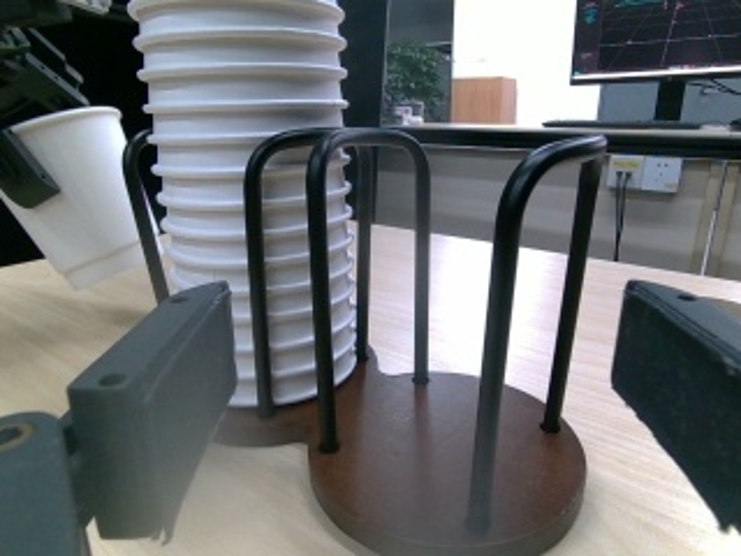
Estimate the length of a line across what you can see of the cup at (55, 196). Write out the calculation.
Real size: about 9.8 cm
Edge pixels: (40, 118), (73, 287)
Apparent size = sqrt((73 - 40)^2 + (287 - 118)^2) = 172 px
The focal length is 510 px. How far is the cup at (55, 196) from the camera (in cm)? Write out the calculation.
Distance = focal length * real size / apparent size = 510 * 9.8 / 172 = 29.1 cm
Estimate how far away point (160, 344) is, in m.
0.073
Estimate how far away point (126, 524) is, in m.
0.067
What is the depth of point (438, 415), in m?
0.214
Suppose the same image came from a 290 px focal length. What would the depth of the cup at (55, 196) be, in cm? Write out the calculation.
Distance = focal length * real size / apparent size = 290 * 9.8 / 172 = 16.5 cm
